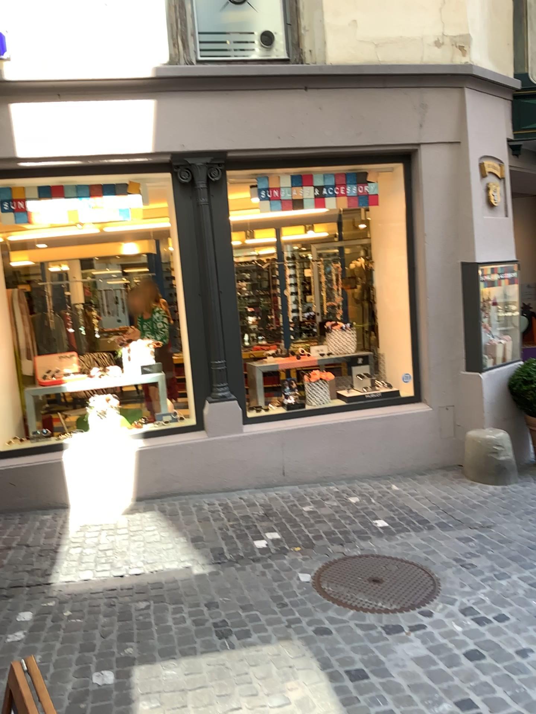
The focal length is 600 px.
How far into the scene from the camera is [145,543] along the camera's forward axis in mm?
4082

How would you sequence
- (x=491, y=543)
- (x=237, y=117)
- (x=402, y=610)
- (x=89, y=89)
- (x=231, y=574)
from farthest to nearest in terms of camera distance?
1. (x=237, y=117)
2. (x=89, y=89)
3. (x=491, y=543)
4. (x=231, y=574)
5. (x=402, y=610)

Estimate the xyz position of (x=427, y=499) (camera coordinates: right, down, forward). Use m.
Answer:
(1.25, 1.15, 4.73)

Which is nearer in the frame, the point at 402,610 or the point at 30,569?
the point at 402,610

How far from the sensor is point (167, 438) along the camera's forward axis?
4.92 meters

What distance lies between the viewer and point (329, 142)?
194 inches

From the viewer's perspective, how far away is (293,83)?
15.7 feet

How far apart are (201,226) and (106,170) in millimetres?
842

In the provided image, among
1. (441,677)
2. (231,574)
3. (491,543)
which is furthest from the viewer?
(491,543)

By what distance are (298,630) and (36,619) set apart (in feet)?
4.52

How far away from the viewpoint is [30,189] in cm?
457

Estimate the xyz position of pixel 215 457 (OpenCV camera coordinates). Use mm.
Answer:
(-453, 858, 4984)

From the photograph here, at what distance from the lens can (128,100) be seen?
451 cm

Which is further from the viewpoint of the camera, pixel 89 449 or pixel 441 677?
pixel 89 449

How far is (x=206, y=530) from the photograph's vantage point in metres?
4.27

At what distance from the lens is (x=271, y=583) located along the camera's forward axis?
11.3 ft

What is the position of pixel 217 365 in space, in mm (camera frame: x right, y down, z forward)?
(-430, 88, 4992)

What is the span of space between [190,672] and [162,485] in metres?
2.43

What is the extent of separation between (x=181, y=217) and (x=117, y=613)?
3001mm

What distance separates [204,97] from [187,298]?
1.58m

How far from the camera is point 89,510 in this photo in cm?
470

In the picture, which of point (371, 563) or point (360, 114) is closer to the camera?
point (371, 563)

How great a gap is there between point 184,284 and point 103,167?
1092 millimetres
